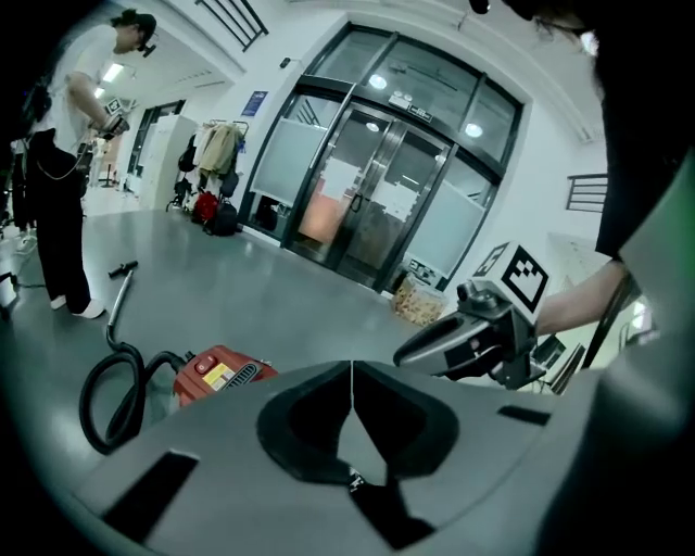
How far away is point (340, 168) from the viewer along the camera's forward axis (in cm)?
205.3

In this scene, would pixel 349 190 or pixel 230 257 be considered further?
pixel 349 190

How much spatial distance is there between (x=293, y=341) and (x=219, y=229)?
188.2 cm

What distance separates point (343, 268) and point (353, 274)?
17.6 cm

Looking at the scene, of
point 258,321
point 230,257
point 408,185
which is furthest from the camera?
point 408,185

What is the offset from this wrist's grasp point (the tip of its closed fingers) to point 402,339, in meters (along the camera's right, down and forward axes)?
(0.550, 0.613, 1.602)

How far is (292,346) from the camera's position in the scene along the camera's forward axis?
1.016m

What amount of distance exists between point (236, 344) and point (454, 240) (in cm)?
289.7

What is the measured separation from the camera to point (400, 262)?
2.401 m

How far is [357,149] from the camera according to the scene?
193.9 centimetres

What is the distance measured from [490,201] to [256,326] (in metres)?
3.407

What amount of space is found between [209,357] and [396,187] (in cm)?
251.7

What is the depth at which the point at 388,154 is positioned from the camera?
76.19 inches

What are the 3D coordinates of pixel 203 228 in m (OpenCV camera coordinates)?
(-2.025, -0.695, 1.740)

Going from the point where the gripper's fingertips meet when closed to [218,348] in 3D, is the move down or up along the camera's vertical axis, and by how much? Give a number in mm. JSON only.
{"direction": "down", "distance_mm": 128}

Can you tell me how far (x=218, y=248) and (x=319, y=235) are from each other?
1.376 meters

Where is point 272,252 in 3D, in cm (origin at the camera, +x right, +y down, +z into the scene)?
(-112.4, -37.8, 216.2)

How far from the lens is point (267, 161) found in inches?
81.12

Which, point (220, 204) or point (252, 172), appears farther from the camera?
point (252, 172)

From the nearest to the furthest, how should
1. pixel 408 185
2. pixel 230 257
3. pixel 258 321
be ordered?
pixel 258 321
pixel 230 257
pixel 408 185

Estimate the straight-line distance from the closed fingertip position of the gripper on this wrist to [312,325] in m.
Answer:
1.277

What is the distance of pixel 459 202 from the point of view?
2.097 metres

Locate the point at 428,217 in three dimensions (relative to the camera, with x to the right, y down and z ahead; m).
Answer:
(1.133, -0.914, 2.219)

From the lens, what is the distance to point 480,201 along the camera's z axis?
6.831 ft

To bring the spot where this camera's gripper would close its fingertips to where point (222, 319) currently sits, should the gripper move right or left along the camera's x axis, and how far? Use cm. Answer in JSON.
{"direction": "left", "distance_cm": 85.9}

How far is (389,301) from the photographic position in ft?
8.239
